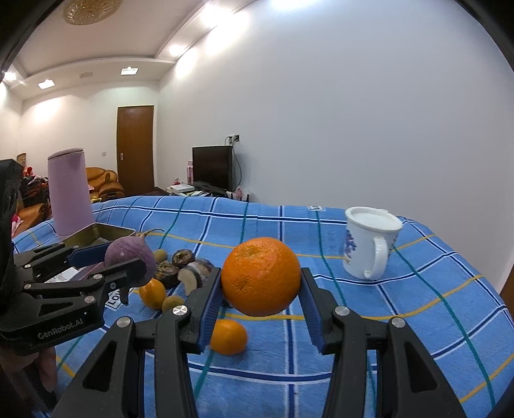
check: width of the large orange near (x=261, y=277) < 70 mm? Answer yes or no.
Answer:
yes
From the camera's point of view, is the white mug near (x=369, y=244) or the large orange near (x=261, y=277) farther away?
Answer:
white mug
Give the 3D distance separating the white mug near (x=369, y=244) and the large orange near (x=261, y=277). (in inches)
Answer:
8.8
